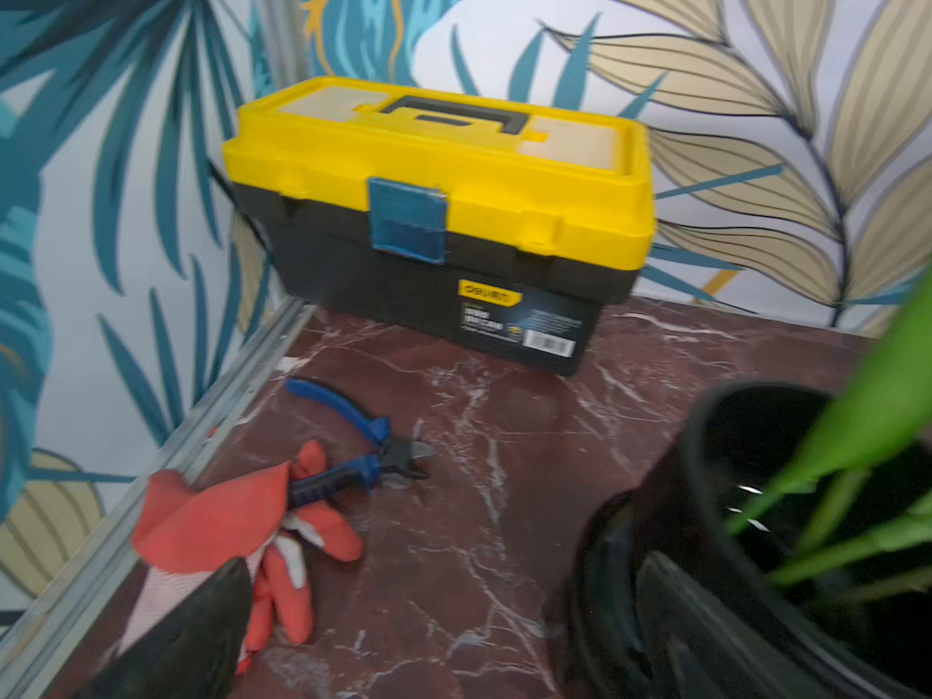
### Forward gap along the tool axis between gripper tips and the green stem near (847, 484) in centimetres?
About 3.1cm along the axis.

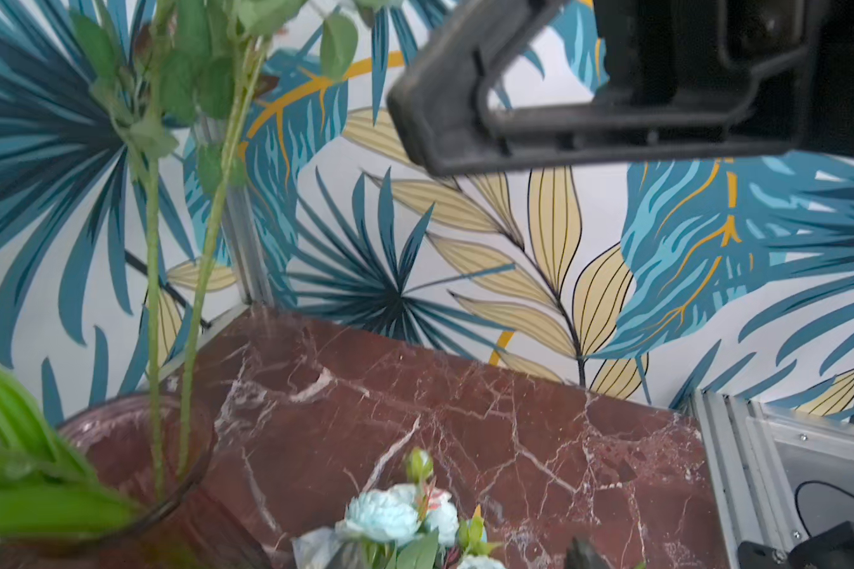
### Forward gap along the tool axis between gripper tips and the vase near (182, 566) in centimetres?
About 11.1cm along the axis.

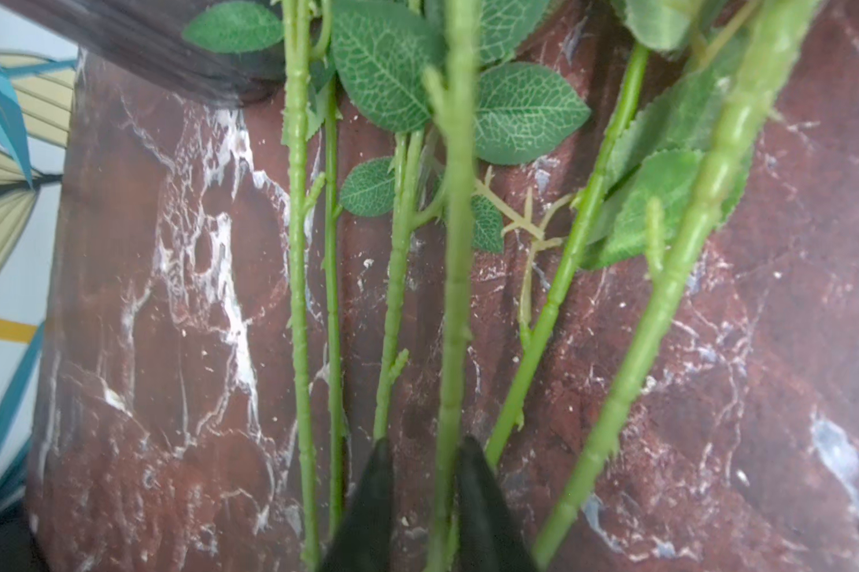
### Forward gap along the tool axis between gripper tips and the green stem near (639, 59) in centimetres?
About 5.7cm along the axis.

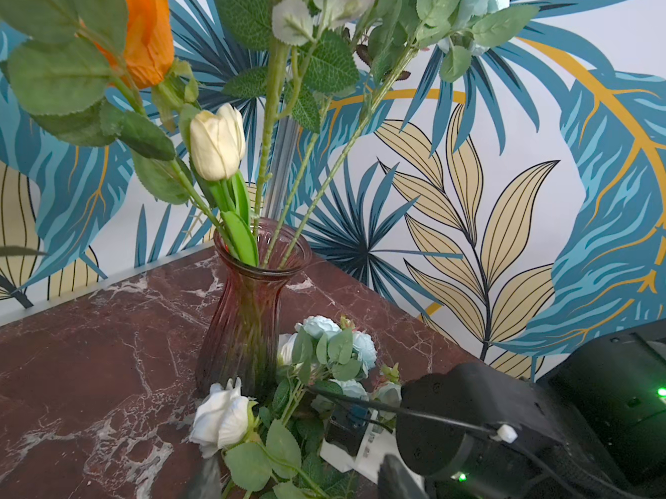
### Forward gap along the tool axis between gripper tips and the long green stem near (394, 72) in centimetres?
About 32.0cm along the axis.

